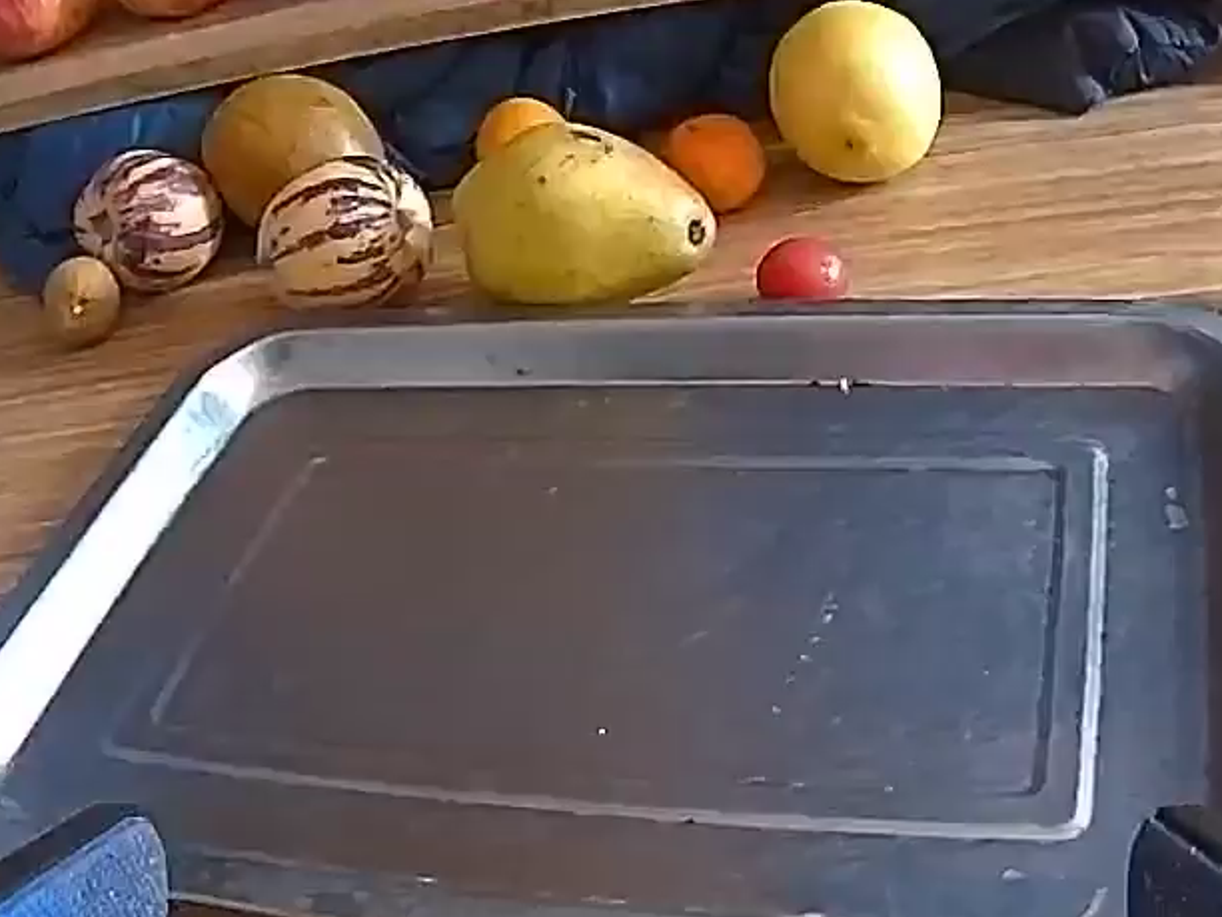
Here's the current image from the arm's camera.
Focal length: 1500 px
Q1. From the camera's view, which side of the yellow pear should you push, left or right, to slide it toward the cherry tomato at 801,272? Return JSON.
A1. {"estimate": "left"}

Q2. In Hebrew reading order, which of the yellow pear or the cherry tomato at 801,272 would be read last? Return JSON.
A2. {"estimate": "the yellow pear"}

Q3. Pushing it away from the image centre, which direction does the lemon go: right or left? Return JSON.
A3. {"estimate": "right"}

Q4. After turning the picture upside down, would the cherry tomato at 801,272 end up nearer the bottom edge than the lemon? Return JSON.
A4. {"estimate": "no"}

